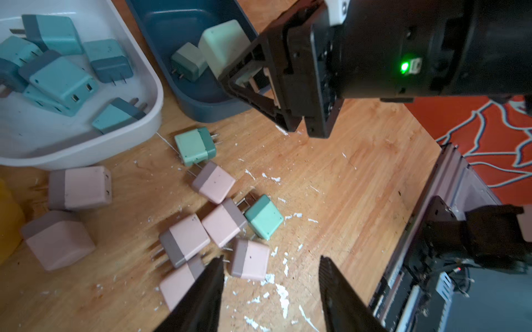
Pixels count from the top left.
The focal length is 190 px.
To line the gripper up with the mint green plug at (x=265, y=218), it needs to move 0.5 cm left.
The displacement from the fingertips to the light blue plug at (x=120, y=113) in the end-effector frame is 18.5 cm left, 3.2 cm up and 17.1 cm forward.
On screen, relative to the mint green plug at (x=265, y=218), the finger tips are lower.
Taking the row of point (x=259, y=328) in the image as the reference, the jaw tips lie above it.
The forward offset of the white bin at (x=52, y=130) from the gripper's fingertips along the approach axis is 15.5 cm.
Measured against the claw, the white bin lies left.
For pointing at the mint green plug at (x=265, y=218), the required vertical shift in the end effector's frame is down.
